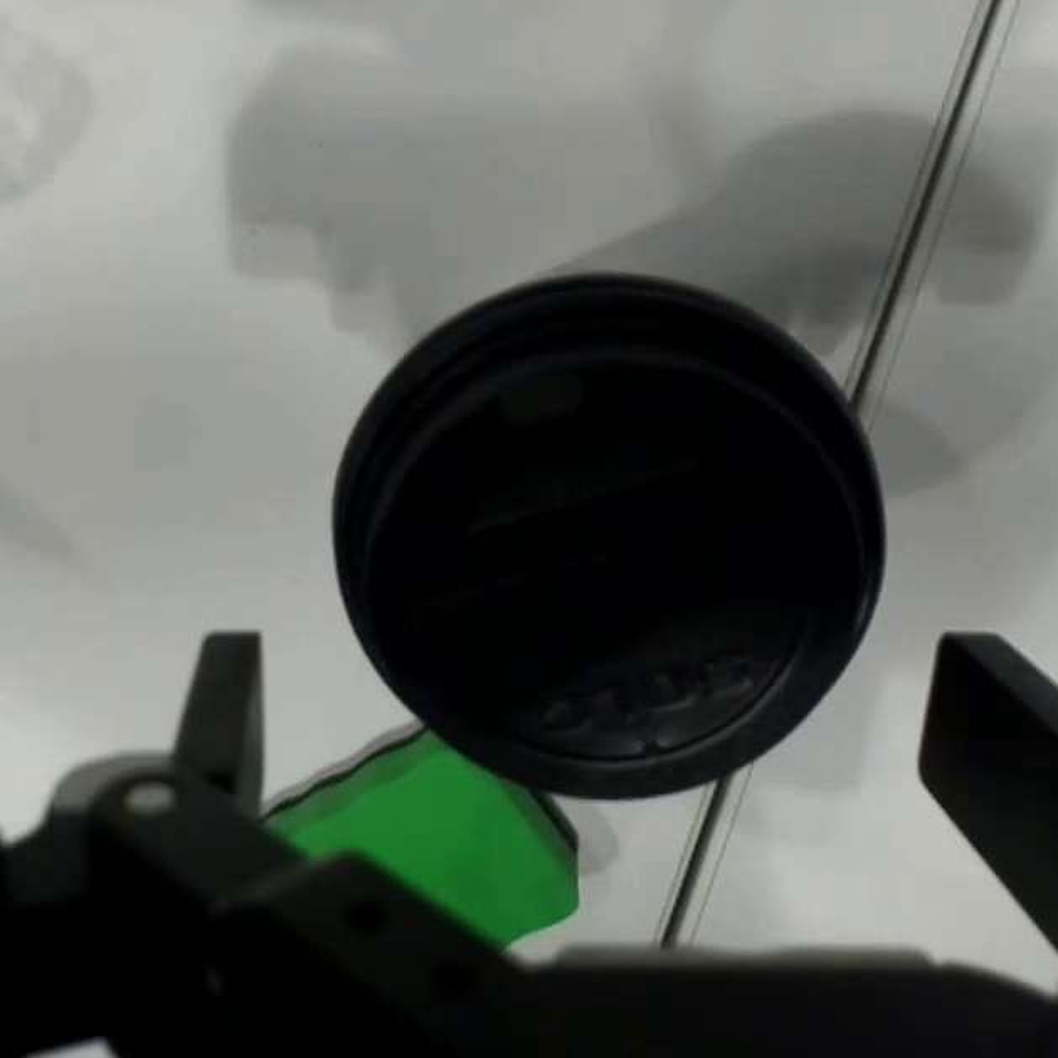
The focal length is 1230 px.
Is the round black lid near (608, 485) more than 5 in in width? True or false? False
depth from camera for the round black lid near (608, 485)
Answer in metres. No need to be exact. 0.17 m
